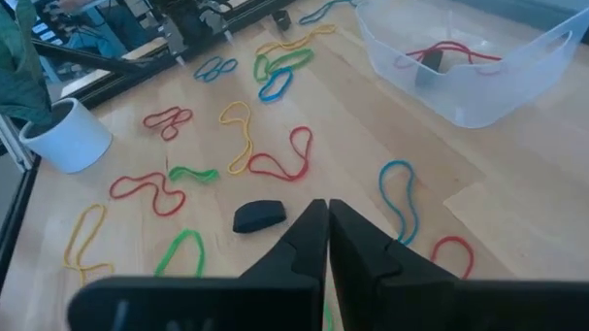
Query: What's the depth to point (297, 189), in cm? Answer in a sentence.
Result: It's 33.1 cm away.
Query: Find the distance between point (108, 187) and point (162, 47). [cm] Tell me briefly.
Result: 35.8 cm or so.
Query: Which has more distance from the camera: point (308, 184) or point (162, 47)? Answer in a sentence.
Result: Point (162, 47) sits farther back.
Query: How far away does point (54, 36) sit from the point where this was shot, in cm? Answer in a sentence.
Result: Point (54, 36) sits about 187.5 cm away.
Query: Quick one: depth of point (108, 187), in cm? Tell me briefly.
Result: 43.8 cm.
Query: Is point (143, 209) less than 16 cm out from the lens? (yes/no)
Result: no
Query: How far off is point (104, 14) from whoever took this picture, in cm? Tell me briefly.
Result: 193.0 cm.
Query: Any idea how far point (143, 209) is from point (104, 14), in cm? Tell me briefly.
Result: Approximately 207.8 cm.
